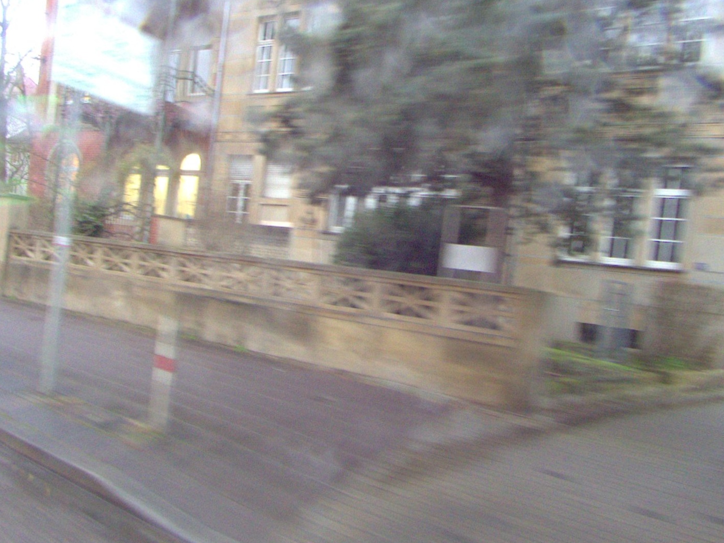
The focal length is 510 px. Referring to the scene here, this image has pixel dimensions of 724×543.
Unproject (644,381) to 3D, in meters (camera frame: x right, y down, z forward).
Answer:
(4.25, 1.59, 7.75)

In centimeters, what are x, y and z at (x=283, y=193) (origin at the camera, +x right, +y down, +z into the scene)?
(-228, -220, 1484)

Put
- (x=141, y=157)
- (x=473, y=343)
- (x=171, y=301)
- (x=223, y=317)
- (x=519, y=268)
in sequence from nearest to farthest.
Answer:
(x=473, y=343) → (x=223, y=317) → (x=171, y=301) → (x=519, y=268) → (x=141, y=157)

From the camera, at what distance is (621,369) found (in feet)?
26.0

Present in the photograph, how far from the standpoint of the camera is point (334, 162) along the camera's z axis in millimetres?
6573

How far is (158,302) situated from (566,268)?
8487 mm

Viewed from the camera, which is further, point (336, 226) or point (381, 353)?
point (336, 226)

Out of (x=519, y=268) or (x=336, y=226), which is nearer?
(x=519, y=268)

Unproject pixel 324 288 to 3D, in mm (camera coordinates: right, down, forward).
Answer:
(-535, 222, 7148)

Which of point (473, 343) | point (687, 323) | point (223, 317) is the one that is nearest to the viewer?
point (473, 343)

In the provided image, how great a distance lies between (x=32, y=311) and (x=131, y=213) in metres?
5.90

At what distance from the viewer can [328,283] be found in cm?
714

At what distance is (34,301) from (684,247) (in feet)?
43.1

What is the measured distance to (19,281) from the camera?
10052 mm

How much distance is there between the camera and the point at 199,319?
8.00 m

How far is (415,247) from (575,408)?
4.21m

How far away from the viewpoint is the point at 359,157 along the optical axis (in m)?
5.27

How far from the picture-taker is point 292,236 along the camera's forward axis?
1206 cm

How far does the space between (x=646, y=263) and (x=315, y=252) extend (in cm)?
704

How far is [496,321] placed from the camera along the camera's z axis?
615cm

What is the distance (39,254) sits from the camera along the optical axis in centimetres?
989

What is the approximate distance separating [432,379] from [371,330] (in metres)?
1.00

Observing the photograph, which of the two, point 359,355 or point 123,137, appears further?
point 123,137
